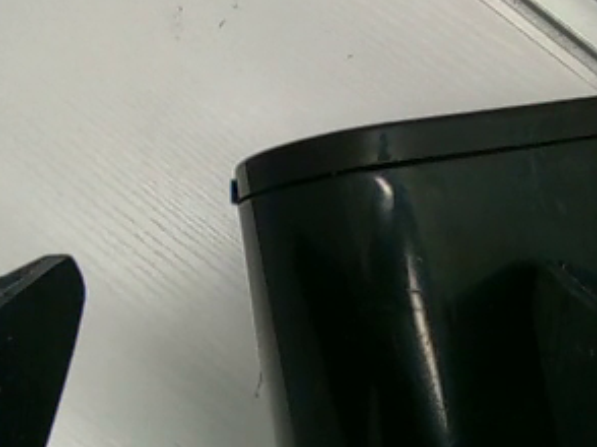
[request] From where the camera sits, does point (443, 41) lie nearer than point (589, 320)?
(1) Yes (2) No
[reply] (2)
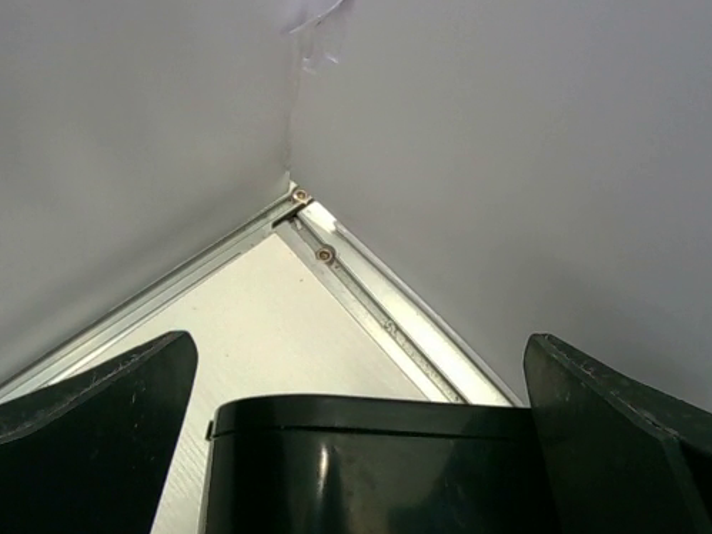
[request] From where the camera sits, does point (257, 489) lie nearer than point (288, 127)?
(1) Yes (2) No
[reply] (1)
